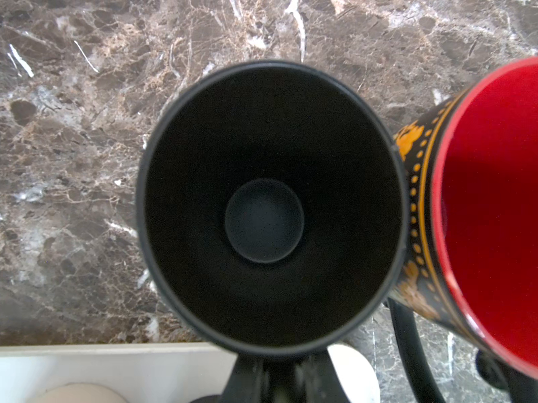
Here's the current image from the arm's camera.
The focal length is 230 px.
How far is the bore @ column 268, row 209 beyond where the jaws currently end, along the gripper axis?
73 mm

